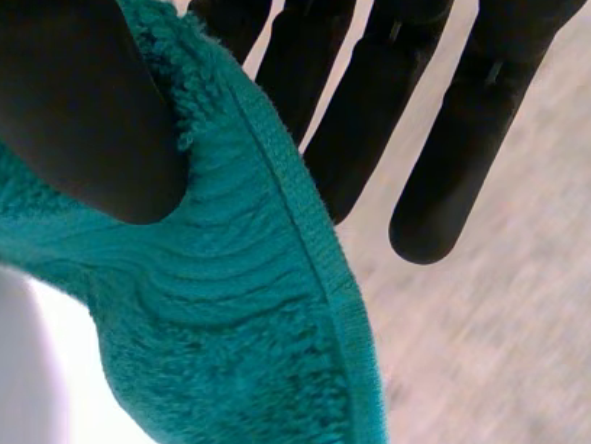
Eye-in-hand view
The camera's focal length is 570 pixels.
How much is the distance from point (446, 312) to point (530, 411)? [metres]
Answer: Around 0.122m.
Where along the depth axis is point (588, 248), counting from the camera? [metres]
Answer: About 0.562m.
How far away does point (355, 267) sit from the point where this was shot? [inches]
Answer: The camera is 25.7in from point (355, 267).
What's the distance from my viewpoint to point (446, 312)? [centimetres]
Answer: Close to 60.8cm.
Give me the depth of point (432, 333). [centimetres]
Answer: Approximately 61.2cm.
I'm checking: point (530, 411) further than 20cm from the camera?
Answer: Yes
